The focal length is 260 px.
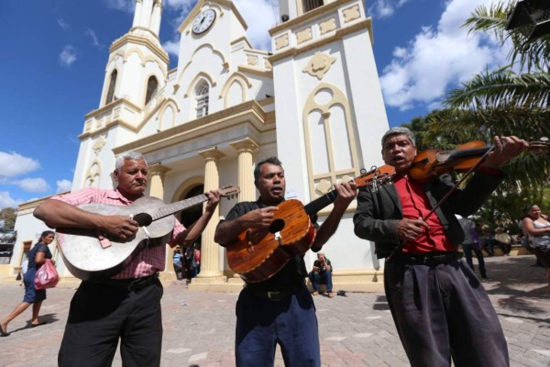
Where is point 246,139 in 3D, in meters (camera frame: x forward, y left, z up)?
(9.56, 1.05, 1.65)

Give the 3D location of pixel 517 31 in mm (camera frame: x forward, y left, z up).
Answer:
(5457, -5160, 3236)

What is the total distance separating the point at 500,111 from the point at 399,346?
6.41m

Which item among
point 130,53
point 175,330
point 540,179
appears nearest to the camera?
point 175,330

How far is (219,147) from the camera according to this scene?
33.8 ft

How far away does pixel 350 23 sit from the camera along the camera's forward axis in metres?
9.22

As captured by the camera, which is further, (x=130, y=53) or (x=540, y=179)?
(x=130, y=53)

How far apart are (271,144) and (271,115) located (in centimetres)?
115

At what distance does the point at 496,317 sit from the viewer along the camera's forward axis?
1.36 metres

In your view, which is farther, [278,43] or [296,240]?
[278,43]

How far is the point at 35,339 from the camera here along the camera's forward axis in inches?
159

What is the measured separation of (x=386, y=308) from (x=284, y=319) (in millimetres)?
4275

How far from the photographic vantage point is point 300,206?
1.69m

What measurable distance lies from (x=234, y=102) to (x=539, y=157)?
10.7 m

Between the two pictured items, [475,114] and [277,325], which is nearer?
[277,325]

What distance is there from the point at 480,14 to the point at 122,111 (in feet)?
52.9

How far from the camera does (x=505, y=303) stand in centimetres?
454

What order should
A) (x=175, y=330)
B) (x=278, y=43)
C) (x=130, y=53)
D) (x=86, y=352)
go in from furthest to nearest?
(x=130, y=53) → (x=278, y=43) → (x=175, y=330) → (x=86, y=352)

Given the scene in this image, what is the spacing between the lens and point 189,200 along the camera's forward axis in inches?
85.8

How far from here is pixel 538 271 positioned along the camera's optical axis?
789 centimetres

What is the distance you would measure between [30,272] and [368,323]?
6.16 meters

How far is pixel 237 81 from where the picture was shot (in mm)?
12359

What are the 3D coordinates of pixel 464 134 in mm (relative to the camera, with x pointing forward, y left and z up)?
(7195, -5336, 1384)
